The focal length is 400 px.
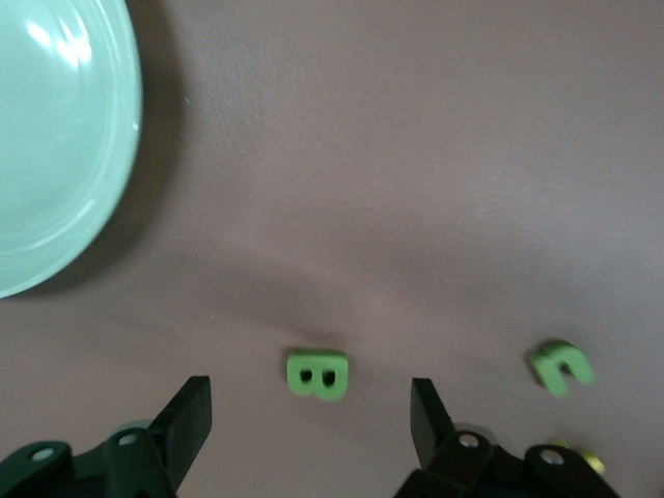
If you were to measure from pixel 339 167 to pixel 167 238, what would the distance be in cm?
9.3

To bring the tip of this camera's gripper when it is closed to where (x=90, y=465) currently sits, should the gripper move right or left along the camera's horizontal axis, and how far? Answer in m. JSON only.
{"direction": "left", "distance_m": 0.054}

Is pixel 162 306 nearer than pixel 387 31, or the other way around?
pixel 387 31

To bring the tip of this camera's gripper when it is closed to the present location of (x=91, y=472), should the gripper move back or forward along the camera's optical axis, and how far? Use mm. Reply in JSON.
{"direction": "back", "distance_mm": 62}

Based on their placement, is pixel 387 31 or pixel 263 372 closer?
pixel 387 31

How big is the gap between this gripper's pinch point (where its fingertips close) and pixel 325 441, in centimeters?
7.5

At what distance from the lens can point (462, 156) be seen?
19.0 cm

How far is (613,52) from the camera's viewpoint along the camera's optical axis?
179 mm

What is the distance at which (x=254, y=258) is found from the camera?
20.2 centimetres

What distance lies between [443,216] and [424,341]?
0.218 feet

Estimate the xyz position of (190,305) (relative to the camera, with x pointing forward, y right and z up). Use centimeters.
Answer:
(20.8, -7.5, -2.7)

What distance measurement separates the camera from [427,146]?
0.189 m

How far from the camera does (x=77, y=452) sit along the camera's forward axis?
0.753ft

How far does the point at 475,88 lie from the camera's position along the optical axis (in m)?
0.183

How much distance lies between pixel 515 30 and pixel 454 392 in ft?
0.591

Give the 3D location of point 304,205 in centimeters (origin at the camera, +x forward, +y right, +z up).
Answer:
(19.6, -1.5, 2.3)

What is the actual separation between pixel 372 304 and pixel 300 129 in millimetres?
94

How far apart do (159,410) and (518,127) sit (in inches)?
9.36

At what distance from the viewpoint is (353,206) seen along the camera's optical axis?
19.6 cm

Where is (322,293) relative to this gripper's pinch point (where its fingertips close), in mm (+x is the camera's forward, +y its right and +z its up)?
(42, 4, 42)

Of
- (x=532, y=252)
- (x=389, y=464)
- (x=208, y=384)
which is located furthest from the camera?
(x=389, y=464)

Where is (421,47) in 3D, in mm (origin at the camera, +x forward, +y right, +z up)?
(180, 39, 93)

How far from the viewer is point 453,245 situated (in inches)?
7.86

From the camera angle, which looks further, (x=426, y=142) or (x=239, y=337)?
(x=239, y=337)

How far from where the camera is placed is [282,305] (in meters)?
0.208

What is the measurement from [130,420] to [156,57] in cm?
19.1

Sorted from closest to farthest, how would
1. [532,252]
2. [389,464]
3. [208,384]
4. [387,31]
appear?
[208,384], [387,31], [532,252], [389,464]
